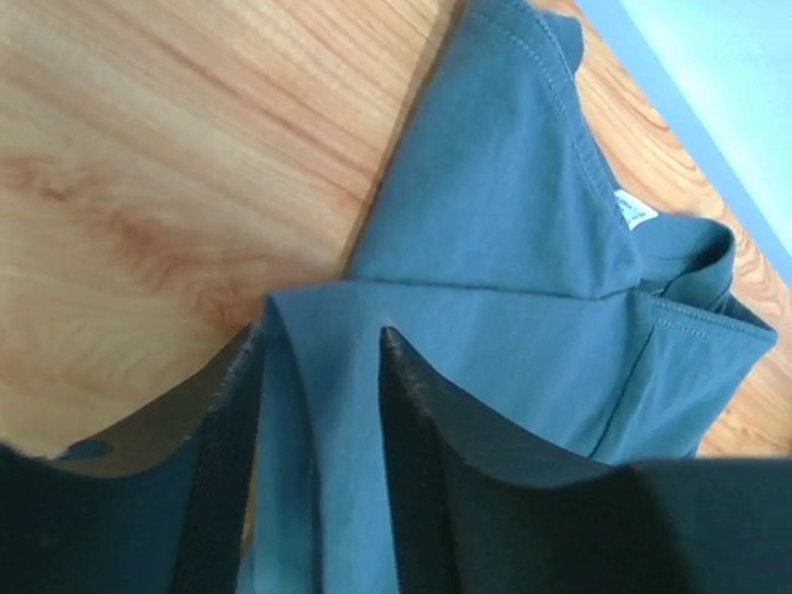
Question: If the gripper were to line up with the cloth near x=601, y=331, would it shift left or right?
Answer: From what I can see, right.

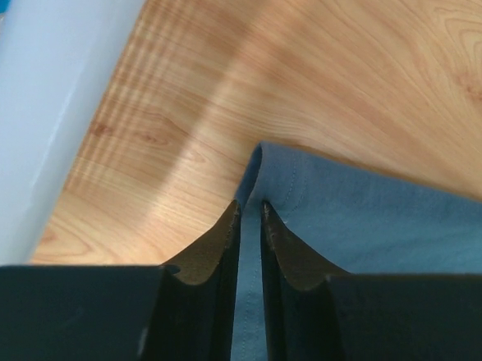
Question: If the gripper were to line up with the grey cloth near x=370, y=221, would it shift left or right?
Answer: From what I can see, right.

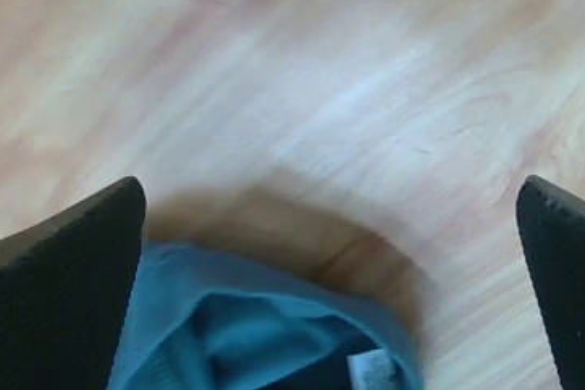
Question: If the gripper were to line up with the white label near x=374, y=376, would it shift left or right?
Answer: From what I can see, right.

